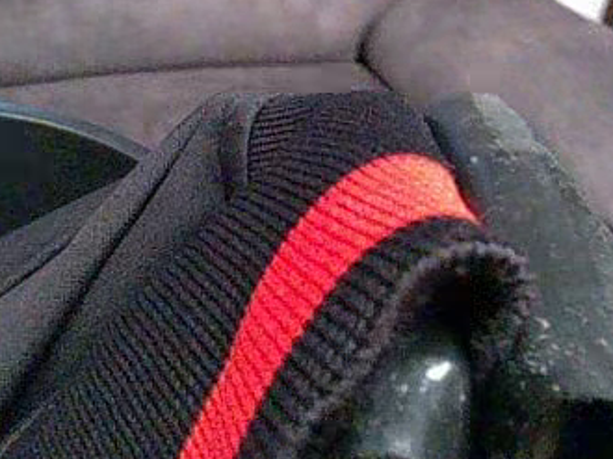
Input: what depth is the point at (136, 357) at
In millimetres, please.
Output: Approx. 69 millimetres
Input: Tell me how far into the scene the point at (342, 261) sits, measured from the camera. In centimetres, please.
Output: Approx. 6.2 centimetres
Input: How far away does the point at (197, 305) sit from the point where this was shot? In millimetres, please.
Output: Approx. 67 millimetres
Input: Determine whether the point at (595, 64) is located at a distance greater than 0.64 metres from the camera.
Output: Yes
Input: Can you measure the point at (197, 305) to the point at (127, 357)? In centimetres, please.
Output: Approx. 0.9 centimetres
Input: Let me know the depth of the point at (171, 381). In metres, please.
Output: Approx. 0.066 metres
